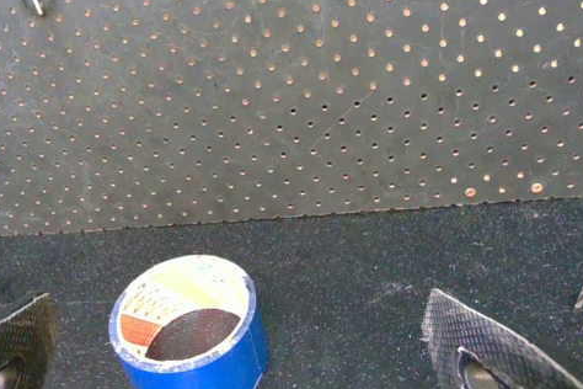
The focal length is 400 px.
Give me the in-plane correction for aiming the gripper at the blue tape roll.
A: 0.3 in left and 4.7 in up
B: 0.3 in left and 4.7 in down
B

